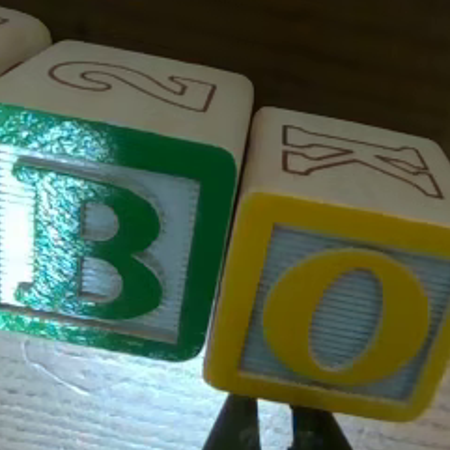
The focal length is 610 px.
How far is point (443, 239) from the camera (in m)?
0.066
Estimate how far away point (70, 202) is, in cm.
6.7
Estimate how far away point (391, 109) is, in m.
0.092
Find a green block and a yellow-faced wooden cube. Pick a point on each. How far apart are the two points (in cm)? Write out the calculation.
Green block: pixel (96, 198), depth ≈ 6.7 cm
Yellow-faced wooden cube: pixel (361, 258), depth ≈ 6.7 cm
Offset across the image ≈ 3.0 cm
Depth offset = 6.7 - 6.7 = 0.0 cm
Straight-line distance = √(offset across the image² + depth offset²) = √(3.0² + 0.0²) = 3.0 cm
